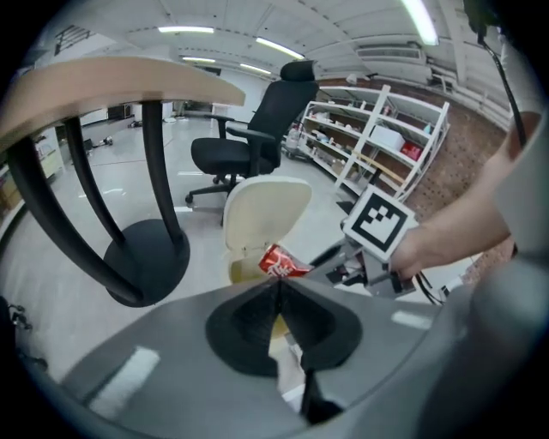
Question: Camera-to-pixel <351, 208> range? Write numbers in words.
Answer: Five feet

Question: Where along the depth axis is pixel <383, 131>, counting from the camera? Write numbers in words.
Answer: Four feet

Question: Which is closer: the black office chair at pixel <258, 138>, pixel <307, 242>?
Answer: The black office chair at pixel <258, 138>

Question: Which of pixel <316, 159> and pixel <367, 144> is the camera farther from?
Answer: Pixel <316, 159>

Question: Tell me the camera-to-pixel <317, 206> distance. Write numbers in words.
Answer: Five feet

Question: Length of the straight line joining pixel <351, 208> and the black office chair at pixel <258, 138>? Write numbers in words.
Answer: Five feet

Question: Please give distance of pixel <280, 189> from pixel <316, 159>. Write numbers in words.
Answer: Nine feet

